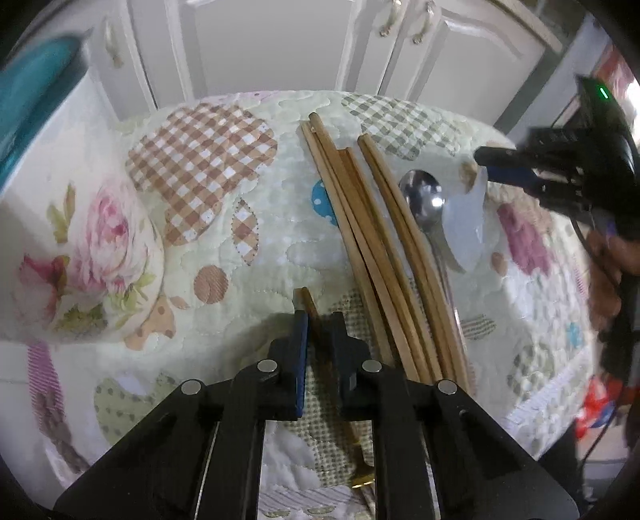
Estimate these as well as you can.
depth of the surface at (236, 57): 285 millimeters
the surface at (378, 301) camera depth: 130 millimeters
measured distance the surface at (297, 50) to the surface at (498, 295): 444 millimeters
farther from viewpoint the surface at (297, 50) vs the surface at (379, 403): The surface at (297, 50)
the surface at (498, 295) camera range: 147 millimeters
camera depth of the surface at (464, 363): 126 millimeters
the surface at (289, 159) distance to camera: 165 millimeters
